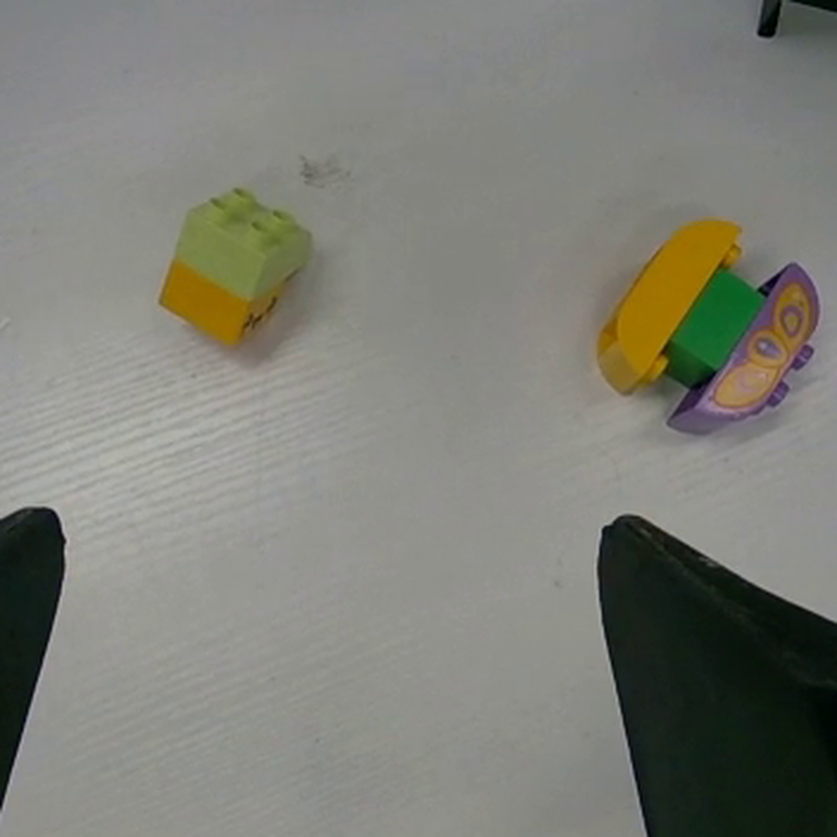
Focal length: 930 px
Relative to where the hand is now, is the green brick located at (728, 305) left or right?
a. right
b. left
a.
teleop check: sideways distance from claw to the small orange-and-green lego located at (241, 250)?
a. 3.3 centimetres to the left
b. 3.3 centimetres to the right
a.
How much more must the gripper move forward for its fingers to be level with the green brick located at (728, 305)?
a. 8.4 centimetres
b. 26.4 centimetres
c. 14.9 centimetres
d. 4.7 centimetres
c.
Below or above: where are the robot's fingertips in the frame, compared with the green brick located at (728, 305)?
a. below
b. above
a.
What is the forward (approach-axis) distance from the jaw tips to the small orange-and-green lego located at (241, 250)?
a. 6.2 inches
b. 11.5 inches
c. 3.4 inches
a.
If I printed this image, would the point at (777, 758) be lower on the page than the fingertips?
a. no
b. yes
b.
